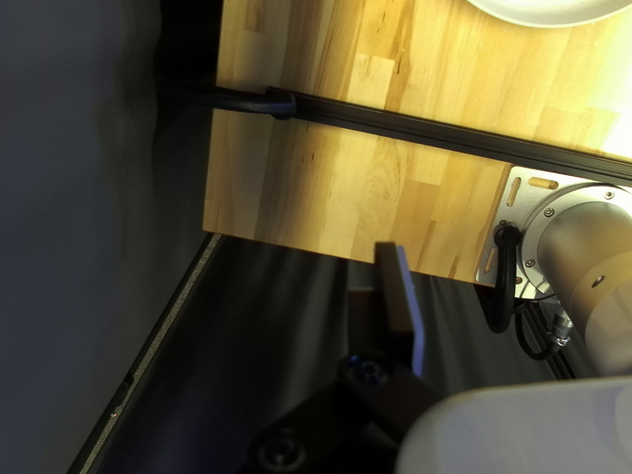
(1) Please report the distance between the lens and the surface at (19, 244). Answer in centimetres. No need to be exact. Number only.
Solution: 45
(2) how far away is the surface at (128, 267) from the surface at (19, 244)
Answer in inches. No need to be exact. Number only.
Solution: 9
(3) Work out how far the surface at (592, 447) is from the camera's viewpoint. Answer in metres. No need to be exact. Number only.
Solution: 0.07
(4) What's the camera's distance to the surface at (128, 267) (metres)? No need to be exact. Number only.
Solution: 0.69
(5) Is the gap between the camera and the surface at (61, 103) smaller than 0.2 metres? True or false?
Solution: false
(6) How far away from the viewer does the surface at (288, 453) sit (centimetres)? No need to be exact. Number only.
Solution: 9
